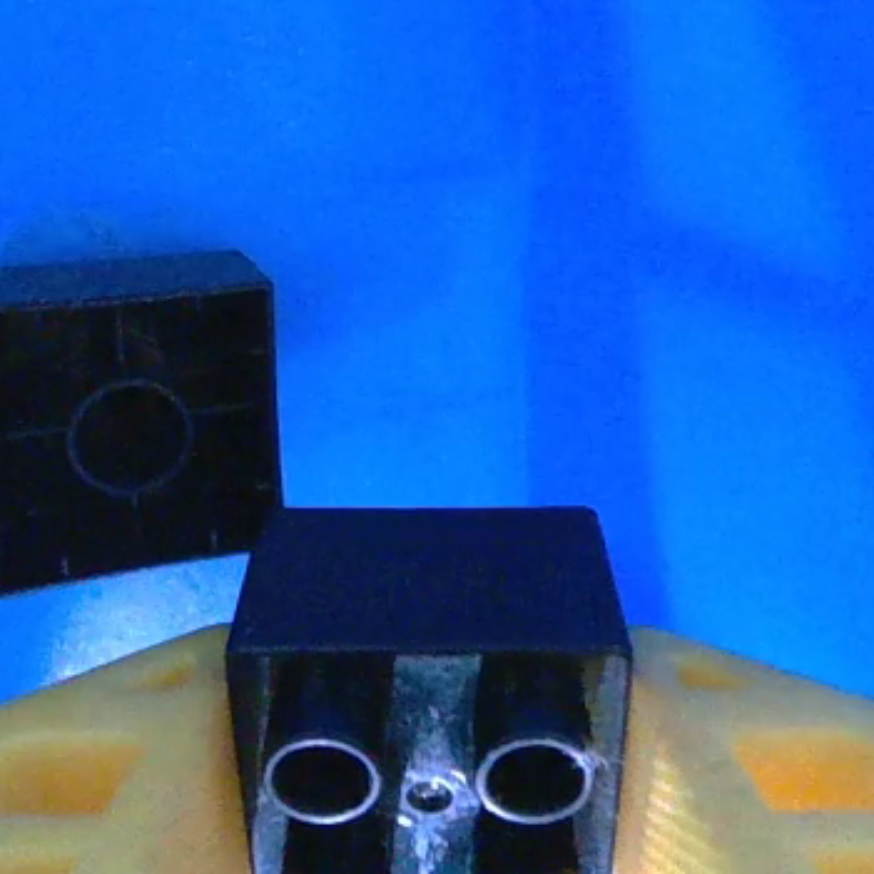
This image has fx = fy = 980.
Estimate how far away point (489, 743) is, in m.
0.074
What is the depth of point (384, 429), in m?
0.140
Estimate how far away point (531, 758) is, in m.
0.077
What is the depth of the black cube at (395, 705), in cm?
7.7
